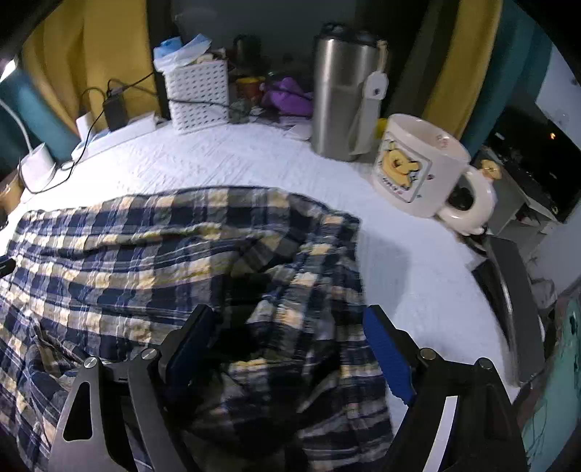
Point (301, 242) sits 16 cm from the camera.
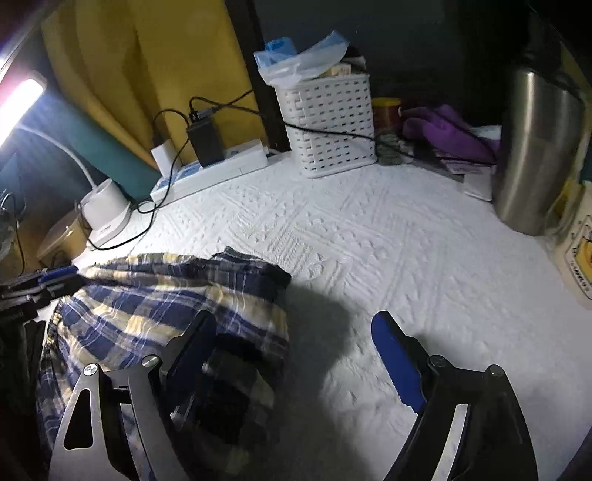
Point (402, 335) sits 9 cm from the camera.
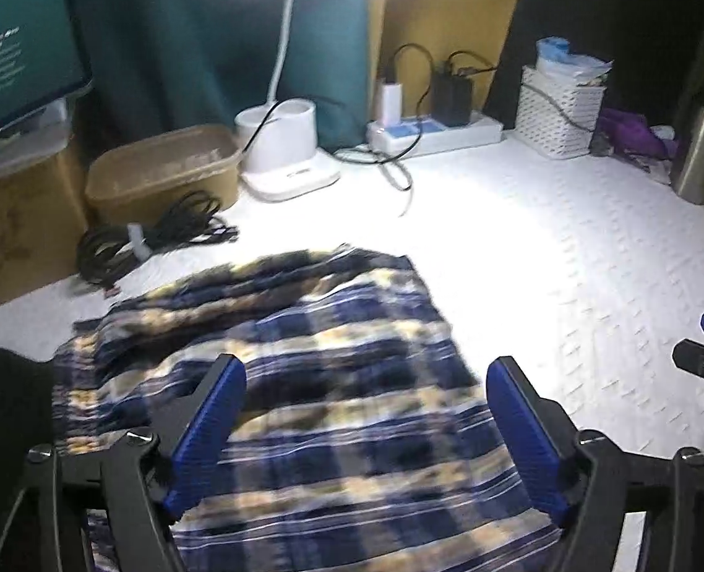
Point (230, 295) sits 20 cm from the camera.
